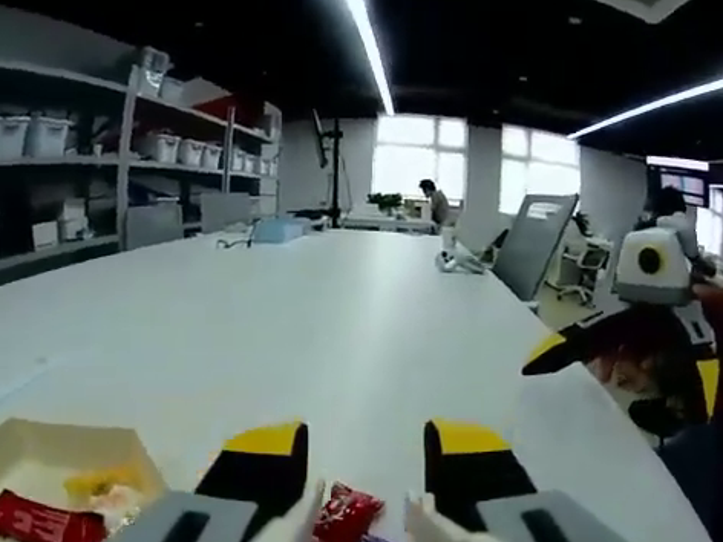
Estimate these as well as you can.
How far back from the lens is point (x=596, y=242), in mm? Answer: Roughly 3183 mm.
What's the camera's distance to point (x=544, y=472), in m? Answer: Roughly 0.160 m.
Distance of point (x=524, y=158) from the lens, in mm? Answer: Roughly 5169 mm.
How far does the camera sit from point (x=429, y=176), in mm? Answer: Roughly 5482 mm.
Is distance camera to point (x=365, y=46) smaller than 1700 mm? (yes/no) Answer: No.
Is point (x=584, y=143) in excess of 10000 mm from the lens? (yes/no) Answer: No.
